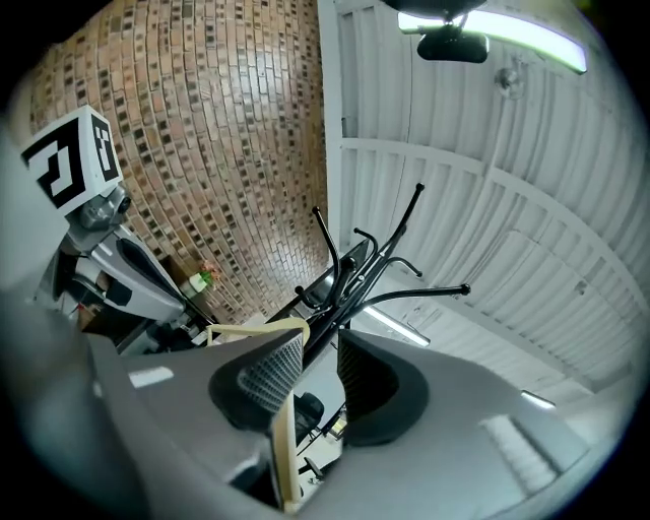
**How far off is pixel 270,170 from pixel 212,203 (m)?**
Roughly 0.435m.

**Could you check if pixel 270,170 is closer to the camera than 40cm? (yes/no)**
No.

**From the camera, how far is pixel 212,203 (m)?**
Roughly 0.755m.

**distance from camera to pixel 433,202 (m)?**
Roughly 1.207m.

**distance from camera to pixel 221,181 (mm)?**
Roughly 736mm.

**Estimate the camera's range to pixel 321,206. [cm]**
Roughly 149.1cm.

